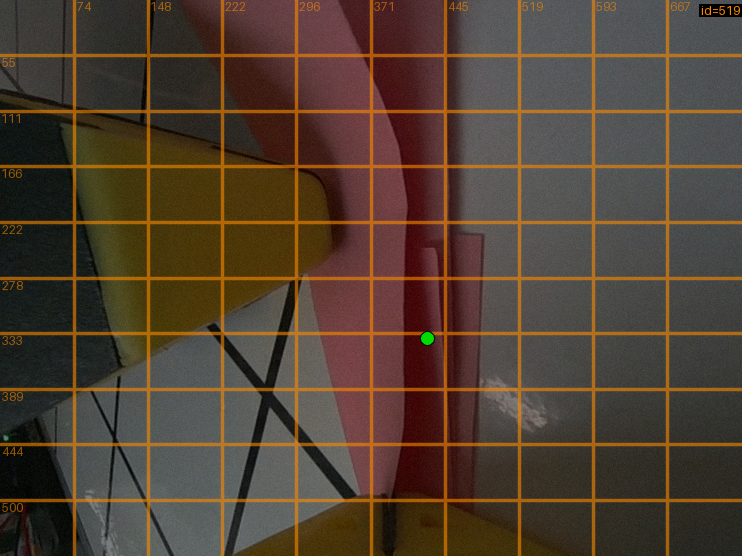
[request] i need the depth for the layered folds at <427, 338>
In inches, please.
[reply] ~3.4in.
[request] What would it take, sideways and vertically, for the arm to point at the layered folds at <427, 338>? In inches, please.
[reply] Right by 0.2in, then up by 1.3in.
